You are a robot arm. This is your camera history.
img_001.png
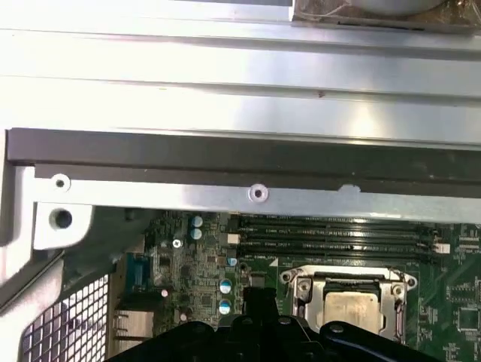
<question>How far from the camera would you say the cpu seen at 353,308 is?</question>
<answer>approx. 0.213 m</answer>
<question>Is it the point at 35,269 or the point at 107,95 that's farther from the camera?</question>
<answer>the point at 107,95</answer>
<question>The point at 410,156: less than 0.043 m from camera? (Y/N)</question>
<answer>N</answer>
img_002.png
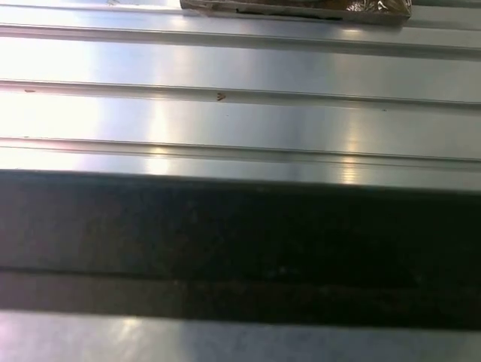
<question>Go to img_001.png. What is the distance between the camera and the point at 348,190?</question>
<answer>approx. 0.075 m</answer>
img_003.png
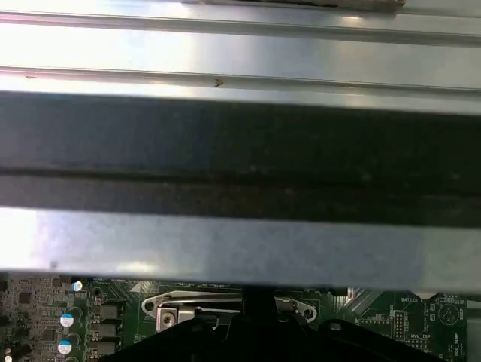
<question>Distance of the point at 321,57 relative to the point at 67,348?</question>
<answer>approx. 0.244 m</answer>
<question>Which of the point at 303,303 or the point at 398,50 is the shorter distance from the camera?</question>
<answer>the point at 303,303</answer>
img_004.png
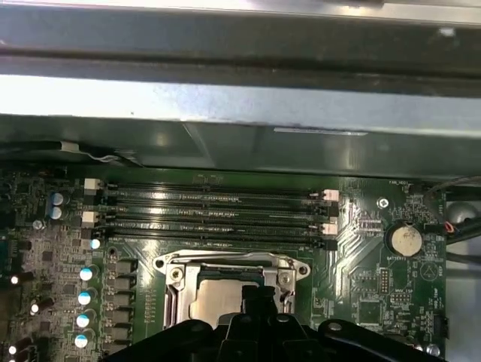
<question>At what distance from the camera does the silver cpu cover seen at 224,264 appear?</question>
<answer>approx. 0.192 m</answer>
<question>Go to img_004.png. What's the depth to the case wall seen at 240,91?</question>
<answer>approx. 0.051 m</answer>
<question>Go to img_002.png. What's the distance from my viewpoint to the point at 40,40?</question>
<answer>approx. 0.206 m</answer>
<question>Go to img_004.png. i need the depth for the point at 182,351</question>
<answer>approx. 0.096 m</answer>
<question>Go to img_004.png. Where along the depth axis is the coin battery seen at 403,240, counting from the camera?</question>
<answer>approx. 0.191 m</answer>
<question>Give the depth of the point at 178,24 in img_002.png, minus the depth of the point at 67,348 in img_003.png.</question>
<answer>0.043 m</answer>
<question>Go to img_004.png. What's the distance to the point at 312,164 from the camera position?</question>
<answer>approx. 0.162 m</answer>
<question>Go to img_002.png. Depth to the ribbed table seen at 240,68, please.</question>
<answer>approx. 0.208 m</answer>
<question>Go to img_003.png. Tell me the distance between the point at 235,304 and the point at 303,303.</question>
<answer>approx. 0.040 m</answer>
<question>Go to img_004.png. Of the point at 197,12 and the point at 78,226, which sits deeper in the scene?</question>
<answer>the point at 78,226</answer>
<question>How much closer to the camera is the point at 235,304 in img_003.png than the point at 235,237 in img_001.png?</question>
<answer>0.030 m</answer>
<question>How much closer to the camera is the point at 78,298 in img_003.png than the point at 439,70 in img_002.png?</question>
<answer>0.033 m</answer>
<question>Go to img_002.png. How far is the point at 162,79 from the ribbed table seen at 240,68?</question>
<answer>approx. 0.055 m</answer>
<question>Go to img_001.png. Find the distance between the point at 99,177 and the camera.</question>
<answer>approx. 0.075 m</answer>
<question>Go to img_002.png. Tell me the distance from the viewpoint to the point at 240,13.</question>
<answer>approx. 0.209 m</answer>
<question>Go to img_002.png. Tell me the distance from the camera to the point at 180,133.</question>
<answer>approx. 0.204 m</answer>
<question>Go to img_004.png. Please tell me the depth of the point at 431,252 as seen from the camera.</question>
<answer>approx. 0.197 m</answer>
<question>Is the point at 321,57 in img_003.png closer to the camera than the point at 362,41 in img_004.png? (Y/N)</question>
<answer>N</answer>
